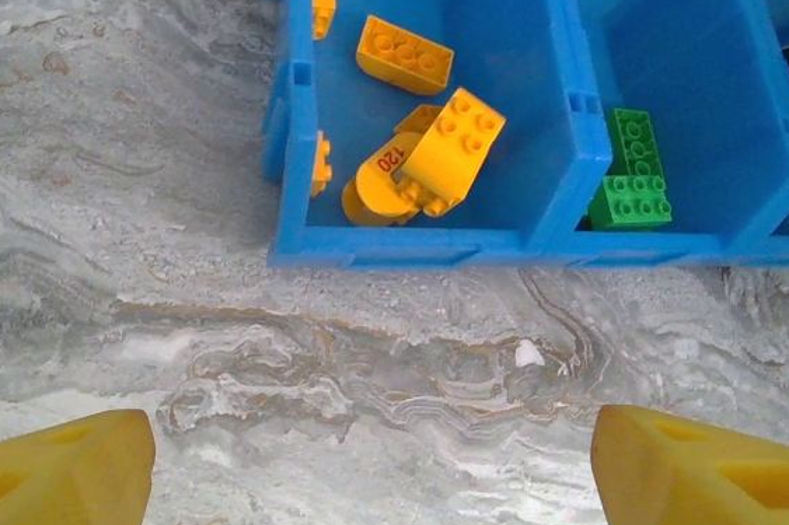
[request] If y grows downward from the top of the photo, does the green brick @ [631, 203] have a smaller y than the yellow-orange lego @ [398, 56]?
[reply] no
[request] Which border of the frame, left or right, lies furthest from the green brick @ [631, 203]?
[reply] left
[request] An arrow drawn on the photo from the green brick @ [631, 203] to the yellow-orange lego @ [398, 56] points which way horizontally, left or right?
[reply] left
